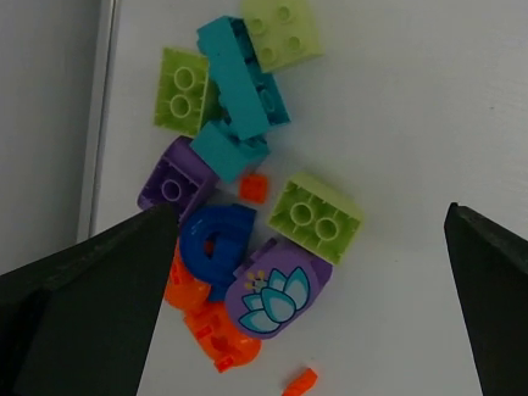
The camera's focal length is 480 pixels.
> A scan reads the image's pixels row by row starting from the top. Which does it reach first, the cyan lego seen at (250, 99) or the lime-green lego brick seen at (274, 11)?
the lime-green lego brick
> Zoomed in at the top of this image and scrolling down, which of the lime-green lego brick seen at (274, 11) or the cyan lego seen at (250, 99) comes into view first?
the lime-green lego brick
